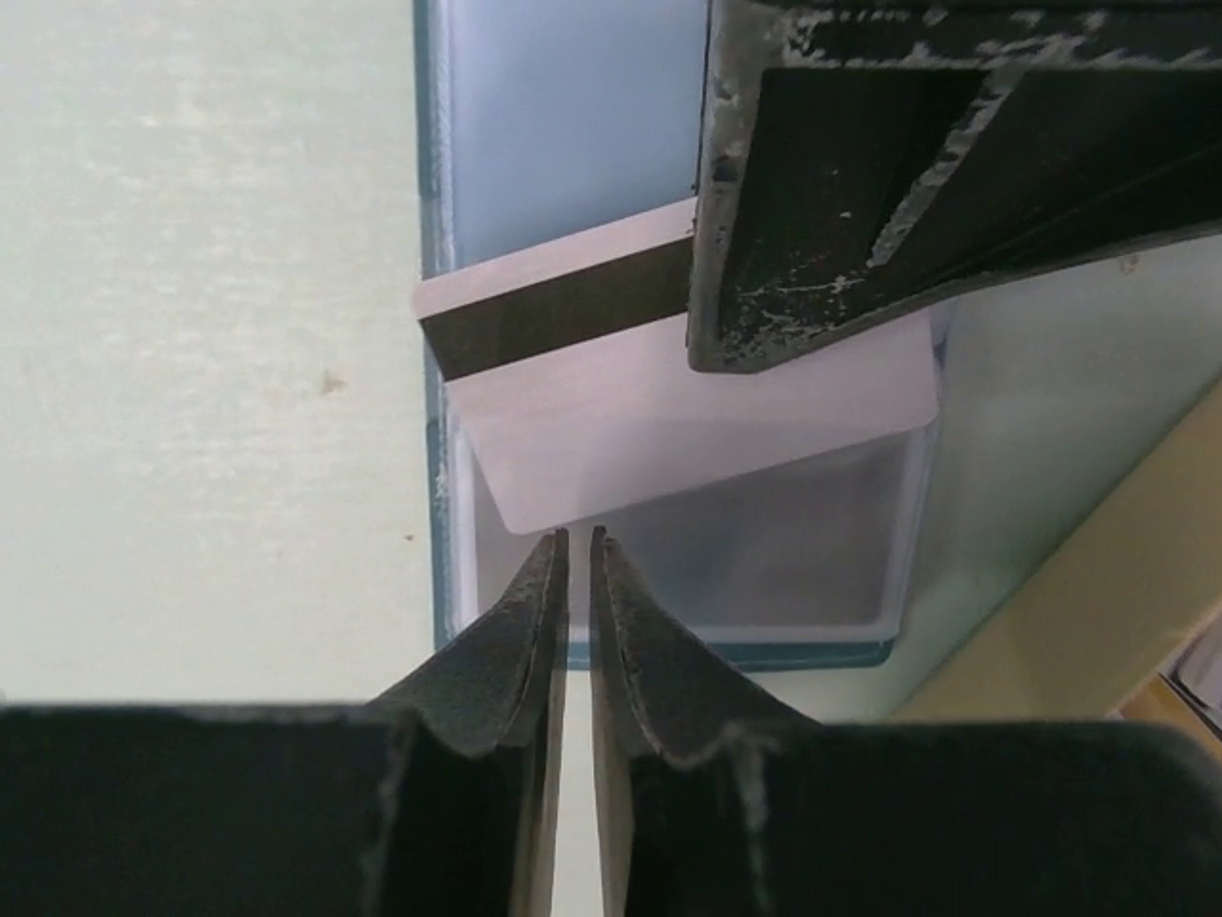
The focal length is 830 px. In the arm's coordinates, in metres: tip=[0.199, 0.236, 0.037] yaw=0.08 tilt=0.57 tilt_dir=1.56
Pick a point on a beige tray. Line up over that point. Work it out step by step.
Beige tray: pixel (1106, 574)
Where the gripper would land: (572, 516)
Error right in the picture ≈ 0.106 m
Error up in the picture ≈ -0.010 m
Picture right, in the arm's axes = (cos(yaw), sin(yaw)) = (cos(0.08), sin(0.08)) = (0.997, 0.080)
Picture up, in the arm's axes = (-sin(yaw), cos(yaw)) = (-0.080, 0.997)
Move = error right * picture right + error up * picture up = 0.106 * (0.997, 0.080) + (-0.010) * (-0.080, 0.997) = (0.106, -0.001) m
New position = tip + move = (0.199, 0.236) + (0.106, -0.001) = (0.305, 0.235) m
Length of the move = sqrt(0.106^2 + (-0.001)^2) = 0.106 m
Lined up before moving (within 0.02 m)? 0.106 >= 0.02, so no
